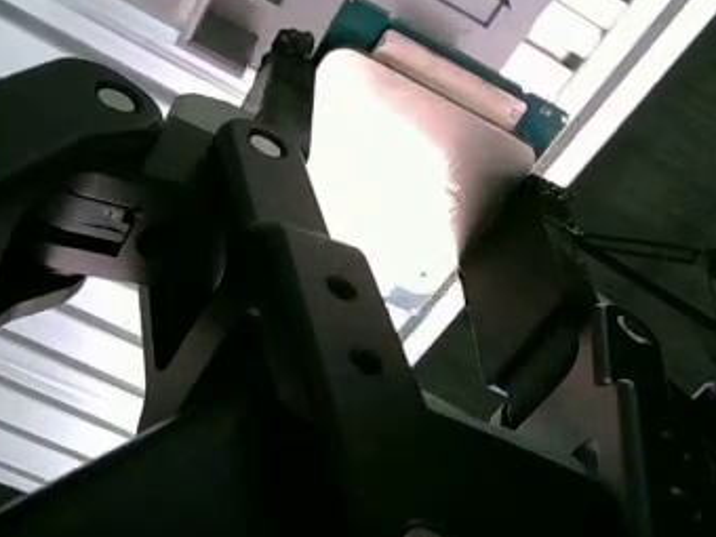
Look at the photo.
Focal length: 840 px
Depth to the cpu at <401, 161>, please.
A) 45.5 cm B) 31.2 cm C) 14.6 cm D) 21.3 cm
C
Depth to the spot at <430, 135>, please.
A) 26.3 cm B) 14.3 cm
B
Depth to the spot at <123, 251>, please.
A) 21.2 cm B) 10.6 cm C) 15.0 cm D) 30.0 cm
B
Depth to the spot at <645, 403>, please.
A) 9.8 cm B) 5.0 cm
A
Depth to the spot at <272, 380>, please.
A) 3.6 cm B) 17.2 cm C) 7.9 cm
C
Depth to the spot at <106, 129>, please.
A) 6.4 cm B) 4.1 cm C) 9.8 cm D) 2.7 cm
C
